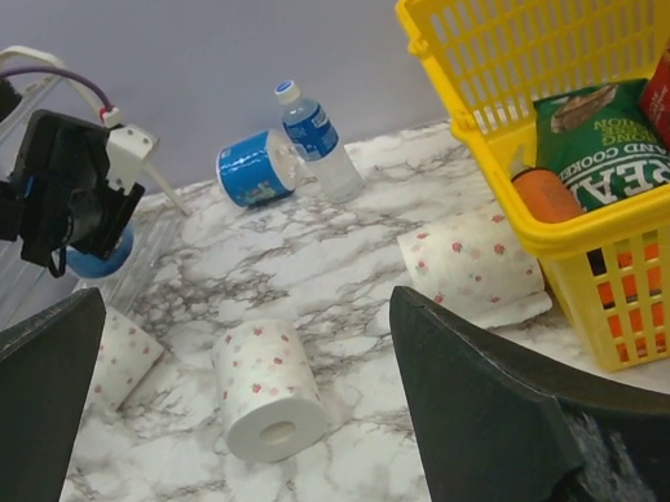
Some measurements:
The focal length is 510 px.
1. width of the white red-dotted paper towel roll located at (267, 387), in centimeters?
Something like 10.1cm.
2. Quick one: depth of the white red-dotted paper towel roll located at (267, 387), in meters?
Maybe 0.511m.
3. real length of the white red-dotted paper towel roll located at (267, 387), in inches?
I'd guess 5.9in.
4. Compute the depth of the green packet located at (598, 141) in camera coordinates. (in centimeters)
Looks like 52.8cm.
